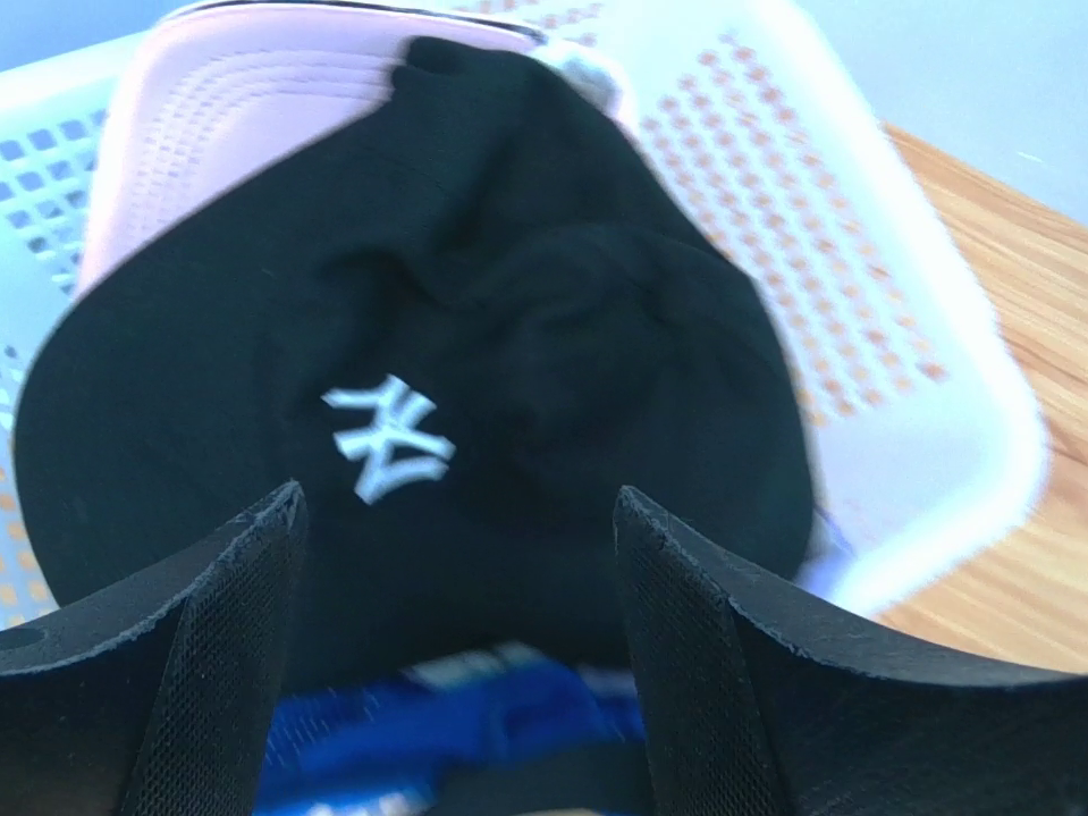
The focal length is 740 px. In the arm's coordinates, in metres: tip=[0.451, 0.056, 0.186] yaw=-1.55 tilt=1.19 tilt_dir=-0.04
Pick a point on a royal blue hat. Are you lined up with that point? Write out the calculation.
Royal blue hat: at (458, 714)
Where the gripper would land if it went straight down: (435, 538)
Gap right in the image ≈ 0.012 m
Gap up in the image ≈ -0.045 m
Image right, in the arm's axes = (cos(yaw), sin(yaw)) = (cos(-1.55), sin(-1.55)) = (0.021, -1.000)
Image up, in the arm's axes = (-sin(yaw), cos(yaw)) = (1.000, 0.021)
Move = gap right · image right + gap up · image up = 0.012 · (0.021, -1.000) + (-0.045) · (1.000, 0.021) = (-0.045, -0.013) m
Target = tip + move = (0.451, 0.056) + (-0.045, -0.013) = (0.406, 0.043) m
Length of the move = √((-0.045)² + (-0.013)²) = 0.047 m
Lined up (within 0.02 m)? 0.047 ≥ 0.02, so no
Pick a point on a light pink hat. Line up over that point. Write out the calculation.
Light pink hat: at (220, 101)
Where the gripper would land if it went straight down: (435, 538)
Gap right in the image ≈ -0.069 m
Gap up in the image ≈ 0.134 m
Image right, in the arm's axes = (cos(yaw), sin(yaw)) = (cos(-1.55), sin(-1.55)) = (0.021, -1.000)
Image up, in the arm's axes = (-sin(yaw), cos(yaw)) = (1.000, 0.021)
Move = gap right · image right + gap up · image up = -0.069 · (0.021, -1.000) + 0.134 · (1.000, 0.021) = (0.133, 0.072) m
Target = tip + move = (0.451, 0.056) + (0.133, 0.072) = (0.584, 0.128) m
Length of the move = √(0.133² + 0.072²) = 0.151 m
Already lined up (within 0.02 m)? 0.151 ≥ 0.02, so no
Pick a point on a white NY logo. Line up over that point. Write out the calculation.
White NY logo: at (386, 439)
Where the gripper would land if it went straight down: (435, 538)
Gap right in the image ≈ -0.013 m
Gap up in the image ≈ 0.026 m
Image right, in the arm's axes = (cos(yaw), sin(yaw)) = (cos(-1.55), sin(-1.55)) = (0.021, -1.000)
Image up, in the arm's axes = (-sin(yaw), cos(yaw)) = (1.000, 0.021)
Move = gap right · image right + gap up · image up = -0.013 · (0.021, -1.000) + 0.026 · (1.000, 0.021) = (0.026, 0.014) m
Target = tip + move = (0.451, 0.056) + (0.026, 0.014) = (0.477, 0.070) m
Length of the move = √(0.026² + 0.014²) = 0.030 m
Already lined up (within 0.02 m)? 0.030 ≥ 0.02, so no
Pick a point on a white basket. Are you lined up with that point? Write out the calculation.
White basket: at (919, 390)
Where the gripper would land if it went straight down: (435, 538)
Gap right in the image ≈ 0.188 m
Gap up in the image ≈ 0.068 m
Image right, in the arm's axes = (cos(yaw), sin(yaw)) = (cos(-1.55), sin(-1.55)) = (0.021, -1.000)
Image up, in the arm's axes = (-sin(yaw), cos(yaw)) = (1.000, 0.021)
Move = gap right · image right + gap up · image up = 0.188 · (0.021, -1.000) + 0.068 · (1.000, 0.021) = (0.072, -0.187) m
Target = tip + move = (0.451, 0.056) + (0.072, -0.187) = (0.523, -0.131) m
Length of the move = √(0.072² + (-0.187)²) = 0.200 m
Lined up (within 0.02 m)? 0.200 ≥ 0.02, so no
